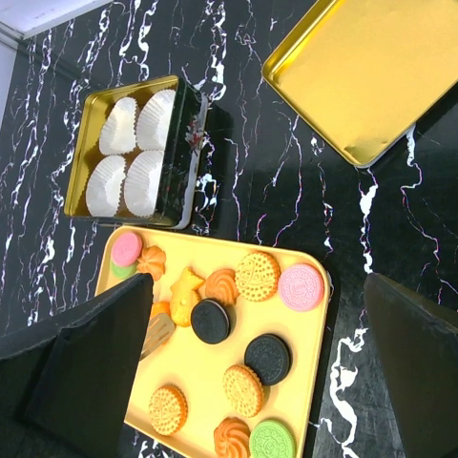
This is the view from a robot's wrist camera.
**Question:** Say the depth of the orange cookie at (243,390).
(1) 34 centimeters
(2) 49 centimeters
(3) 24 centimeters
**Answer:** (1)

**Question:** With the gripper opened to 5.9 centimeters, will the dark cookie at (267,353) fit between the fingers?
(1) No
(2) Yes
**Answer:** (2)

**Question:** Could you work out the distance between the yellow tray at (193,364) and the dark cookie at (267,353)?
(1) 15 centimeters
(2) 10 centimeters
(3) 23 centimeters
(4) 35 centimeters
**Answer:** (2)

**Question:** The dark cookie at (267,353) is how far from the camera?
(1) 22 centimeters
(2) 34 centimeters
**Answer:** (2)

